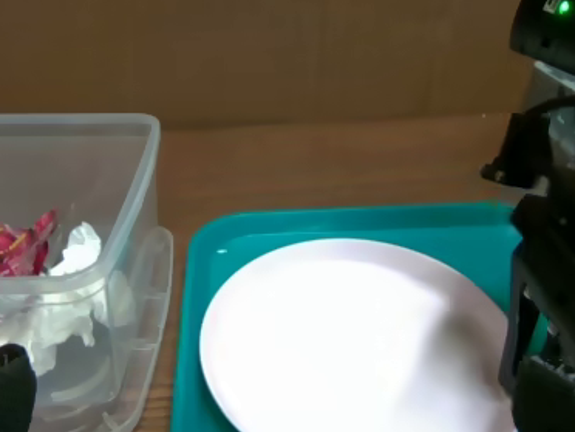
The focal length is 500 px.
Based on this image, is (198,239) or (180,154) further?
(180,154)

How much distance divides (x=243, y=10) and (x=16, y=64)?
25.5cm

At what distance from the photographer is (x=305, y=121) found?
2.039 ft

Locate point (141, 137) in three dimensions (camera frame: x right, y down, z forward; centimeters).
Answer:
(-10.2, -5.5, 34.7)

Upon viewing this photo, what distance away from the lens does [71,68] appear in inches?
21.44

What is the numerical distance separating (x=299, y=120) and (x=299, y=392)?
0.401 metres

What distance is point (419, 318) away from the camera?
33.2cm

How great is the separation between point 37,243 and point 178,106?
0.298 metres

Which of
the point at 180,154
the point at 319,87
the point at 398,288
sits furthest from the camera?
the point at 319,87

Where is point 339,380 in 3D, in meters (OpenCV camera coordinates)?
(0.029, 0.093, 0.290)

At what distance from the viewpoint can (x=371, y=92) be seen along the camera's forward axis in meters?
0.615

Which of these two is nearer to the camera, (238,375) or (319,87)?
(238,375)

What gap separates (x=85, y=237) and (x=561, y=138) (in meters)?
0.395

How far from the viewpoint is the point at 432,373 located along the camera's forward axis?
29.6cm

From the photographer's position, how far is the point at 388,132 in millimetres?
606

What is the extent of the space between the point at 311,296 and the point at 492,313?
11.5 centimetres

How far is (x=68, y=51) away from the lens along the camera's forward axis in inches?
21.01

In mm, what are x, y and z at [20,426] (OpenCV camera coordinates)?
(-48, 38, 91)

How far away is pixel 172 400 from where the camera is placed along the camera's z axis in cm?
28.6

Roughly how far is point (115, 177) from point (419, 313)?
0.772 ft

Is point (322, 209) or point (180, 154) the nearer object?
point (322, 209)

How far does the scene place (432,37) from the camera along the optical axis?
591mm

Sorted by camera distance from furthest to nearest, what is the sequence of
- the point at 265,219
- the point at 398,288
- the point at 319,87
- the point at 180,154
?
the point at 319,87 → the point at 180,154 → the point at 265,219 → the point at 398,288
